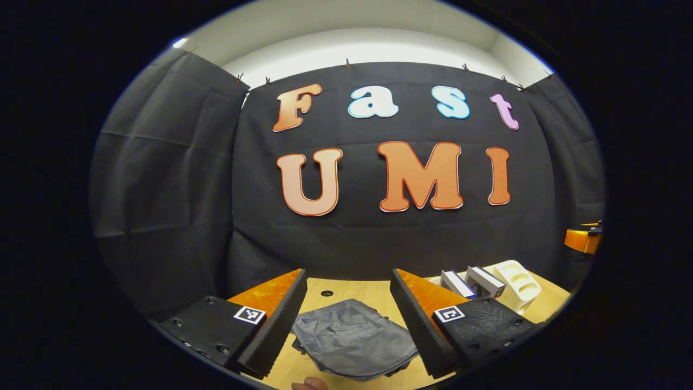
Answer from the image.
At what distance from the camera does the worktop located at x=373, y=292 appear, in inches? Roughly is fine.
It's 26 in away.

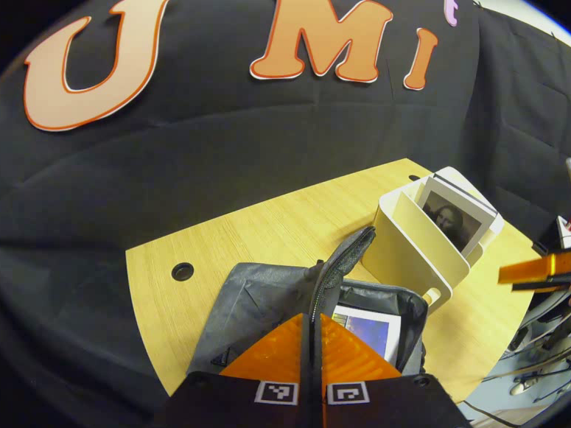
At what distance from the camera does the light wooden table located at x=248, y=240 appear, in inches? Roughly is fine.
It's 23 in away.

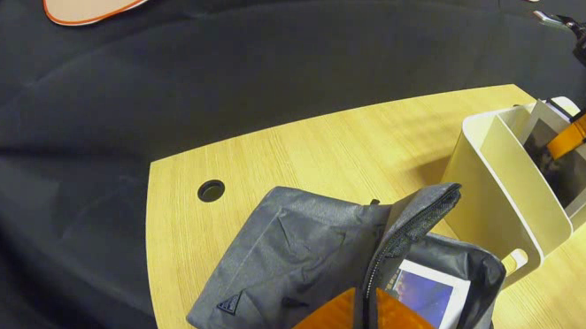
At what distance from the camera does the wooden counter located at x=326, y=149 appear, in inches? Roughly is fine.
It's 23 in away.

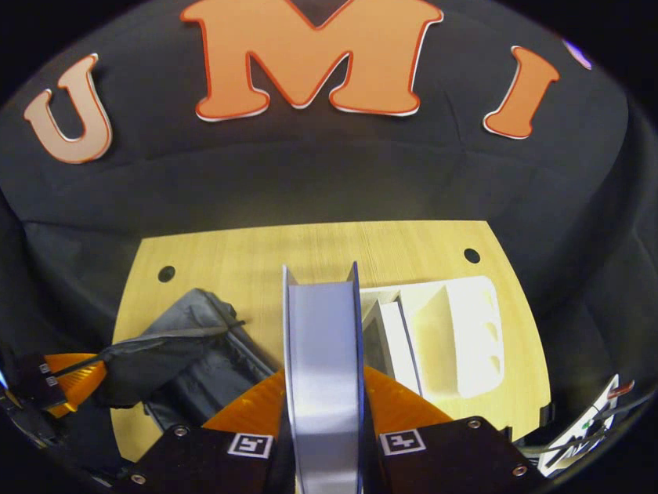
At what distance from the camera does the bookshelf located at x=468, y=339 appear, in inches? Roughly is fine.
It's 14 in away.

